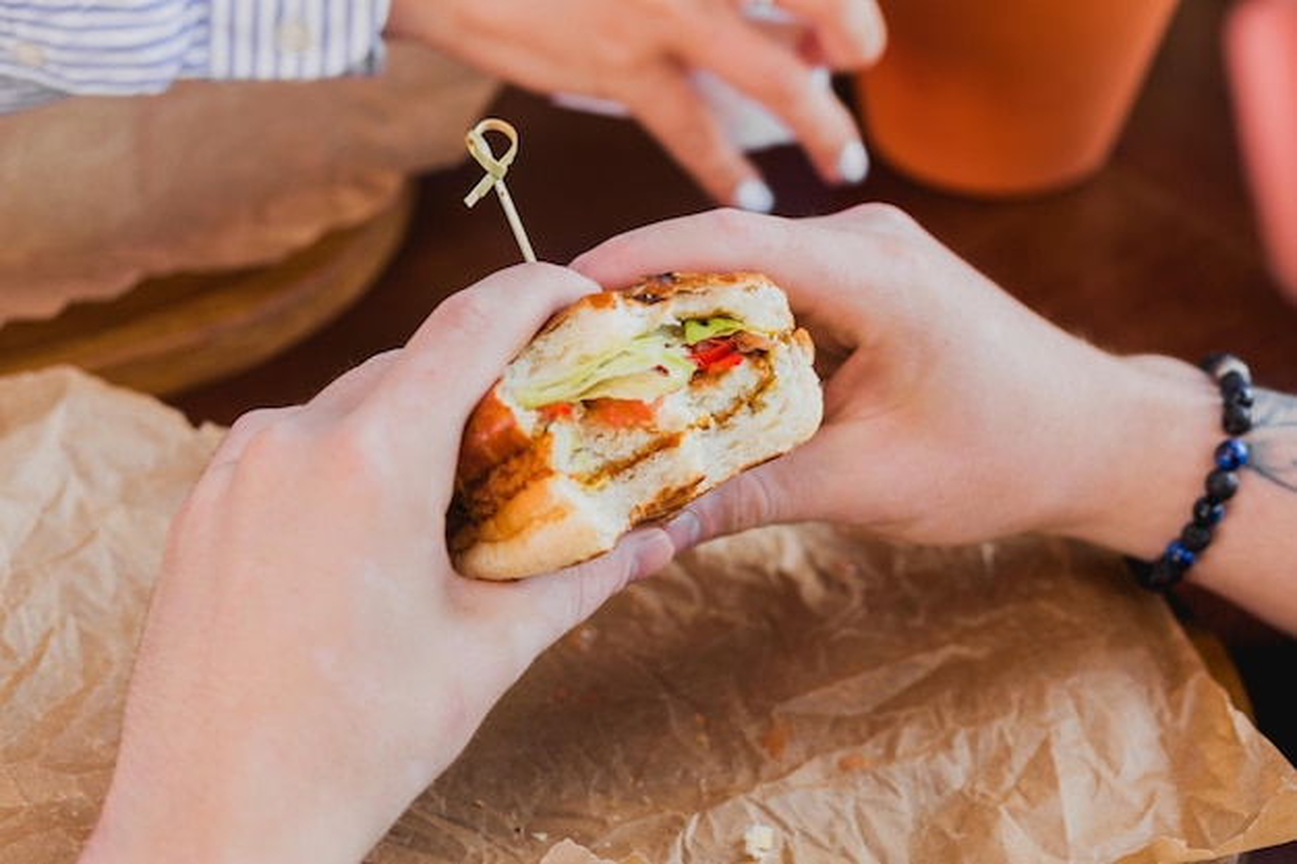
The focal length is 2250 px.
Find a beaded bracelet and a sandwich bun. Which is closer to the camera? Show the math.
Beaded bracelet: pixel (1215, 479), depth ~ 65.0 cm
Sandwich bun: pixel (630, 419), depth ~ 54.9 cm
Depths: 54.9 < 65.0
Closer: sandwich bun
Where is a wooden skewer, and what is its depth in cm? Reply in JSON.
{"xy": [498, 175], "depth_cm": 56.1}
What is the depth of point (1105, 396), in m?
0.649
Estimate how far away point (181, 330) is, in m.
0.762
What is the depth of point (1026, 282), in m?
0.825
